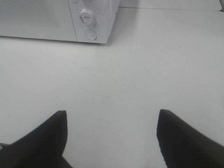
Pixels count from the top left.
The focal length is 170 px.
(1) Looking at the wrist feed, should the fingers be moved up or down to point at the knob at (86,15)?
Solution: Up.
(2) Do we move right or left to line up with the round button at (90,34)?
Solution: Left.
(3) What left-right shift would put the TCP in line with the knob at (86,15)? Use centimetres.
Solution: Left by 5.6 centimeters.
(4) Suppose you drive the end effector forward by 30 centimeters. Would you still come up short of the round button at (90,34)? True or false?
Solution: True.
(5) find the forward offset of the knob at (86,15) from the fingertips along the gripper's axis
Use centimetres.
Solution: 37.8 centimeters.
